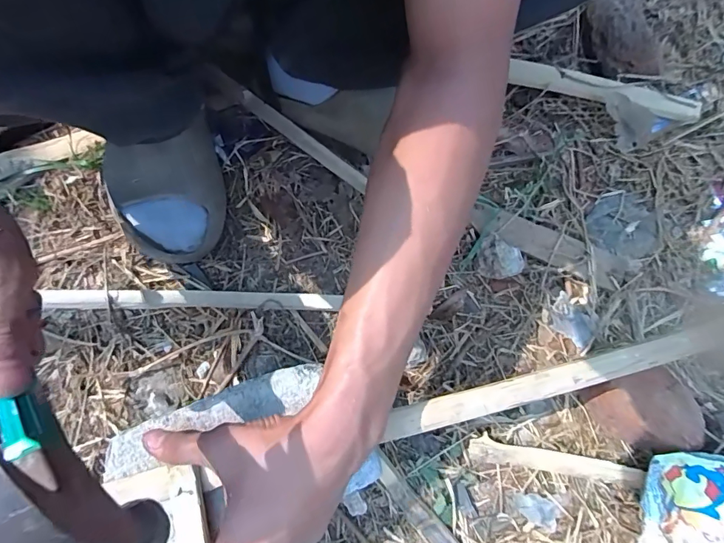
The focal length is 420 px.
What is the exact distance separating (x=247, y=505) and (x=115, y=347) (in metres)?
0.25

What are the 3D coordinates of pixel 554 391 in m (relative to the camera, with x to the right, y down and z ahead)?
(0.141, 0.089, 0.312)

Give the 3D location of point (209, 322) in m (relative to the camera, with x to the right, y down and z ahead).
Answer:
(-0.153, 0.051, 0.414)

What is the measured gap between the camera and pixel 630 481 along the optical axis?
35.4 cm

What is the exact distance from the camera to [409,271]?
0.26 meters

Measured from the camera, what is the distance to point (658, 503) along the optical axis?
0.34 m

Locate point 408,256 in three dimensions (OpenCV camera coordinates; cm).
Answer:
(2.8, -0.9, 25.6)

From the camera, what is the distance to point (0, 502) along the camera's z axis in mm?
135

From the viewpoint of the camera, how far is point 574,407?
39.1 centimetres

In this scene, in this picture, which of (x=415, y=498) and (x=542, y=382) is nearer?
(x=542, y=382)

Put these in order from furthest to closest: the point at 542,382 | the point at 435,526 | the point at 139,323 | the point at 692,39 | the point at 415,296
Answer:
the point at 692,39 > the point at 139,323 > the point at 435,526 > the point at 542,382 > the point at 415,296

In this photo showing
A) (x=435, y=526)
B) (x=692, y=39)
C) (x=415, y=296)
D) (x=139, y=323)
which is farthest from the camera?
(x=692, y=39)

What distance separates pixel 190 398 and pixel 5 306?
0.21m

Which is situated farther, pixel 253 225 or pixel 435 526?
pixel 253 225

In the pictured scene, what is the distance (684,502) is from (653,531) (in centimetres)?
3.5

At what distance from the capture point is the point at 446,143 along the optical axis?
0.25 metres

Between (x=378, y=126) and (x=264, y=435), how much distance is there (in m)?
0.34

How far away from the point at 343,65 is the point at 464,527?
42.6cm

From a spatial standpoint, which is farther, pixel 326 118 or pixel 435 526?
pixel 326 118

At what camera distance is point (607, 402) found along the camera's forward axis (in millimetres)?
361

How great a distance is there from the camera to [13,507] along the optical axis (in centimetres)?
13.7

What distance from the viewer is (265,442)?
25.4 centimetres

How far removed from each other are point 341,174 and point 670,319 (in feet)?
1.22
